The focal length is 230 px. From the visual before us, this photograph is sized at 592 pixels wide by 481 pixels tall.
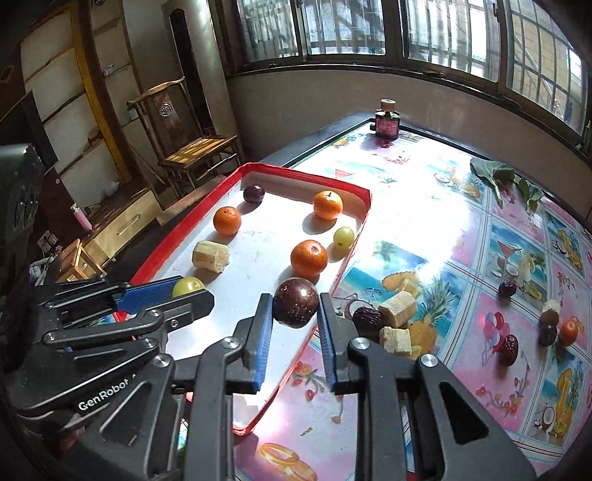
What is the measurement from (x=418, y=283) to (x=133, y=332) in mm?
243

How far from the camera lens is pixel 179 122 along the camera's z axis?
4.224 ft

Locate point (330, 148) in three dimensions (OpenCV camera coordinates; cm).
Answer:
(7.6, -19.6, 43.5)

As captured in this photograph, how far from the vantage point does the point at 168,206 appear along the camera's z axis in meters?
1.664

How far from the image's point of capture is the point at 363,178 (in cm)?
34.7

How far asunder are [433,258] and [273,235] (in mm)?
194

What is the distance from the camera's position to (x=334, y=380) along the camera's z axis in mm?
64

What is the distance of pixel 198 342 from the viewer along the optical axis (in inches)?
7.68

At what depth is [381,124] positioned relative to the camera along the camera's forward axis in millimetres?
433

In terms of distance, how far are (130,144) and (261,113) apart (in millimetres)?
1111

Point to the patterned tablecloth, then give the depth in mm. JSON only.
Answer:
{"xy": [425, 229], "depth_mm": 259}

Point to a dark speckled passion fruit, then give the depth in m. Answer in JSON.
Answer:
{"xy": [296, 302], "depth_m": 0.109}

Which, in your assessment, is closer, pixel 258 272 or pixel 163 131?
pixel 258 272

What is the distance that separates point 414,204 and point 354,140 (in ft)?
0.789

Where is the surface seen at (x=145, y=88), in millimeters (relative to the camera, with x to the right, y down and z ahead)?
(-1111, -1168, 1131)

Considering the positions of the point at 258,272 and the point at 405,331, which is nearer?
the point at 405,331

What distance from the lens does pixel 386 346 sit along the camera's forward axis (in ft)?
0.516

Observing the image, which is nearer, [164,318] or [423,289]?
[164,318]

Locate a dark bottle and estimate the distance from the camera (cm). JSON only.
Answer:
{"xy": [387, 120], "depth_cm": 41.9}

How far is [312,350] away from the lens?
0.608ft
